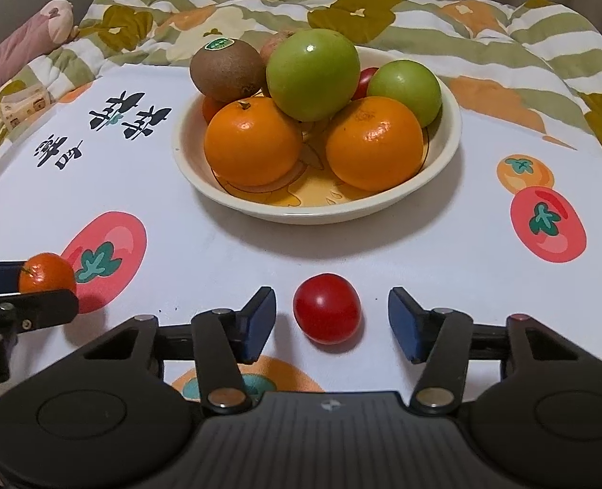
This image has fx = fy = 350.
### For the flowered quilt seen at (x=419, y=14) and the cream bowl seen at (x=413, y=186), which is farther from the camera? Format: JSON
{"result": "flowered quilt"}

### Between pixel (x=366, y=14) and the red cherry tomato seen at (x=327, y=308), which is further from where the shot was taken? Format: JSON
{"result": "pixel (x=366, y=14)"}

### Is pixel (x=439, y=34) more distant from the camera than 10 inches? Format: JSON
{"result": true}

### which of pixel (x=205, y=155) and pixel (x=587, y=110) does the camera see from farther away
Format: JSON
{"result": "pixel (x=587, y=110)"}

